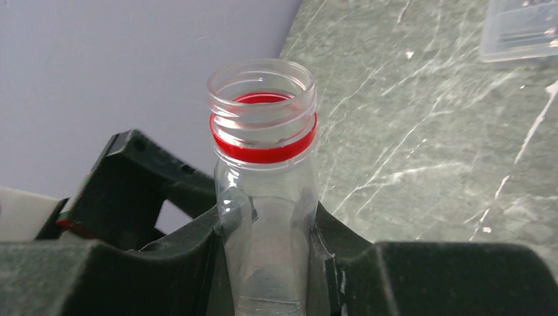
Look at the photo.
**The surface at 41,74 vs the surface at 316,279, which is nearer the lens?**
the surface at 316,279

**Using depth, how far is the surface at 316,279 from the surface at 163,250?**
44 millimetres

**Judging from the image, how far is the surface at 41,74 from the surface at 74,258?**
590 millimetres

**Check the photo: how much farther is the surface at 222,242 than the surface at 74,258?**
62 millimetres

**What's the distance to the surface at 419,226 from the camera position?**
361 millimetres

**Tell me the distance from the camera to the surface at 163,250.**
69 millimetres

